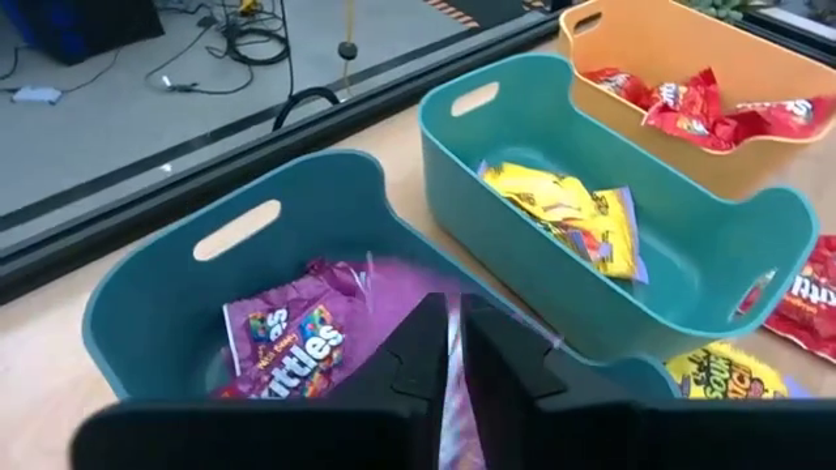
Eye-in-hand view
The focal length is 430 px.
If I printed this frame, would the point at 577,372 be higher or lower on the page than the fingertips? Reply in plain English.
In the frame, the point at 577,372 appears lower than the fingertips.
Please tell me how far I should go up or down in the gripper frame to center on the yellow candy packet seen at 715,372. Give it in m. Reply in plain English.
Nudge it 0.095m down.
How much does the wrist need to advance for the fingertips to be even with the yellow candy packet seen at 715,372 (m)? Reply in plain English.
0.100m from the fingertips.
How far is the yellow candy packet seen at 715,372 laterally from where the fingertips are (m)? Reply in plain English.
It comes to 0.154m to the right.
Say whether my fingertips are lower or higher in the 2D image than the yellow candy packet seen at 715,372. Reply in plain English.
In the 2D image, the fingertips appear higher than the yellow candy packet seen at 715,372.
